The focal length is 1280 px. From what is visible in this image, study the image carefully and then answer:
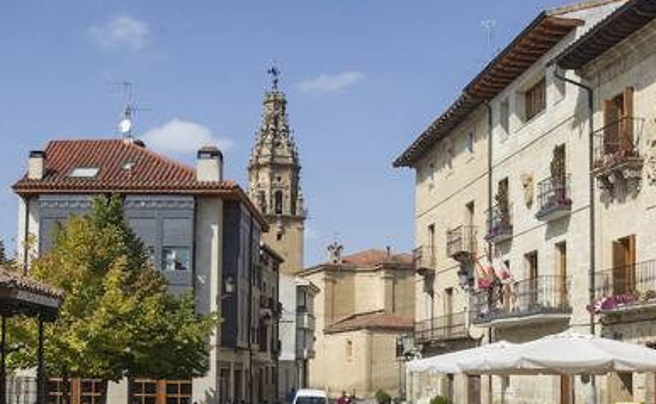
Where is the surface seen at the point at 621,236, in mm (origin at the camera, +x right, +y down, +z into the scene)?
(7032, 835, 30743)

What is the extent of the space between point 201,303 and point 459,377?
13.3 m

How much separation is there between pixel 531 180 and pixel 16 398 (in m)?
23.8

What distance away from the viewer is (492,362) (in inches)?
1005

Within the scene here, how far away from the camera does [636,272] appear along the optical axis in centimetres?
2944

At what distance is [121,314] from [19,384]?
17.2 m

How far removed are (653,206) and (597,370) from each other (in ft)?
21.3

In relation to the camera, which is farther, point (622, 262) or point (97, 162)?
point (97, 162)

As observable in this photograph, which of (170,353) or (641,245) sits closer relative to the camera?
(641,245)

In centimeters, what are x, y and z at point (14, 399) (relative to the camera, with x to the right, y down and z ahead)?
(-1250, 789, 5122)

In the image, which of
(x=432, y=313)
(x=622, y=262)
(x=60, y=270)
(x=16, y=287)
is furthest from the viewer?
(x=432, y=313)

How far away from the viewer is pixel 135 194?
55.1 meters

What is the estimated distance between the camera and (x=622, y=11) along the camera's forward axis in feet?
93.7

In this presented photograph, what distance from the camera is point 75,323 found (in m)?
35.6

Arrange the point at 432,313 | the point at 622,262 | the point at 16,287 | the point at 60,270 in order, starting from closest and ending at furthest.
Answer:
the point at 16,287 < the point at 622,262 < the point at 60,270 < the point at 432,313

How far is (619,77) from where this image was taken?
31.0 m

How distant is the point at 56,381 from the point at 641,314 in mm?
30606

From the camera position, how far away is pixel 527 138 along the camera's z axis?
38.3 metres

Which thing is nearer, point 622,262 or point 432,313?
point 622,262

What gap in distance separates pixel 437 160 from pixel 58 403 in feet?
61.3

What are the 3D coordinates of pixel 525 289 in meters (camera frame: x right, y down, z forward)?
(5.83, 2.58, 37.79)

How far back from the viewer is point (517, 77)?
39.4 m

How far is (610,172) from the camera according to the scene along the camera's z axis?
99.9 feet
